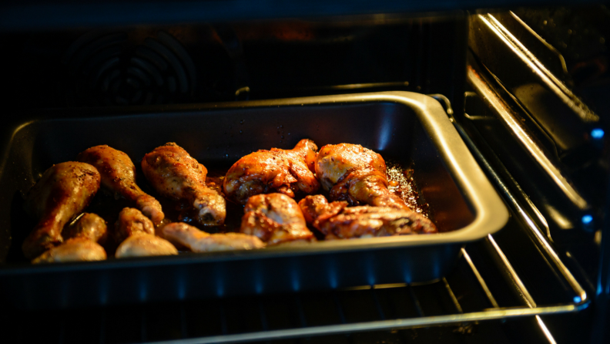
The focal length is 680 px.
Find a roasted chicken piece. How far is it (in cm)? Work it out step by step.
Position in the image: (362, 220)
Edge pixels: (303, 214), (436, 229)
Size in pixels = √((436 − 303)² + (229 − 214)²) = 134 px
Actual size ≈ 12.0 cm
Depth = focal length × actual size / size in pixels = 680 × 12.0 / 134 = 60.9 cm
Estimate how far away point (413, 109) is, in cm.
75.9
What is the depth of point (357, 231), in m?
0.605
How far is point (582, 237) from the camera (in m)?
0.559
